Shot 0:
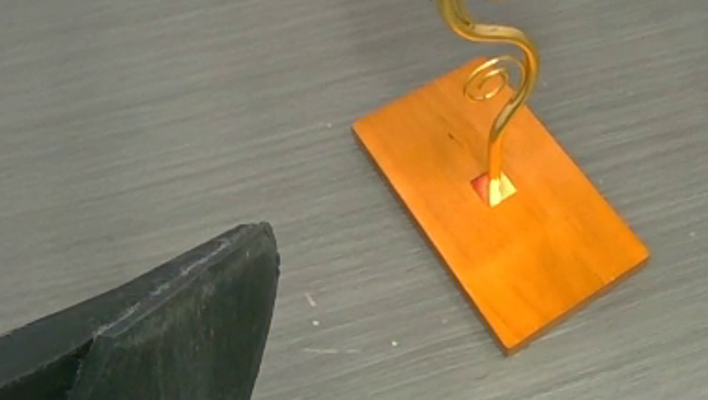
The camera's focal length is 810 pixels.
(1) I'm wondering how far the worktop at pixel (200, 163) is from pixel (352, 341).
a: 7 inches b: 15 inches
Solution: a
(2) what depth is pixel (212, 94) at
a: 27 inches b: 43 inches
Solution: a
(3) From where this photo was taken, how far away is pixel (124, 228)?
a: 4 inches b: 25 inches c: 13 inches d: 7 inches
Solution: b
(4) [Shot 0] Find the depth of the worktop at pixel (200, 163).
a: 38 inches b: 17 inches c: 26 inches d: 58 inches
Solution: c
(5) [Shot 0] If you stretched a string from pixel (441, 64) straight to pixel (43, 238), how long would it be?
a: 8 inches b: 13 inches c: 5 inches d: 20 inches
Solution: b
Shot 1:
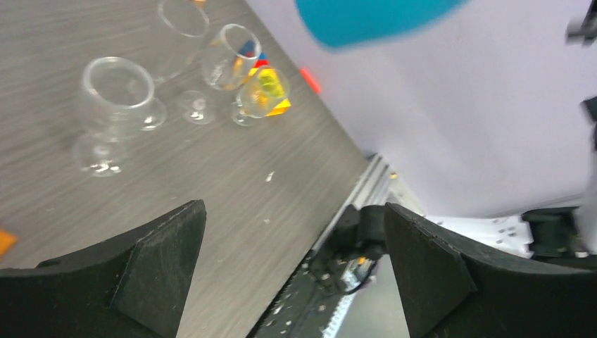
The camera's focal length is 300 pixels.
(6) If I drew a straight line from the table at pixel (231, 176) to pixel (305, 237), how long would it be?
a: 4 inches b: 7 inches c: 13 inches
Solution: b
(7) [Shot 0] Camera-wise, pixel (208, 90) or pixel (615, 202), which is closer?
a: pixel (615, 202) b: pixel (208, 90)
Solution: a
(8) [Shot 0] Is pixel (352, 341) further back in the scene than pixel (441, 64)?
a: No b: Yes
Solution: a
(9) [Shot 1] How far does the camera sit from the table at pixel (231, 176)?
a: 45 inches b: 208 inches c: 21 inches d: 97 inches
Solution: c
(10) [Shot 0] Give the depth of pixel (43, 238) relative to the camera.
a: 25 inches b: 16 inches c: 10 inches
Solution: a
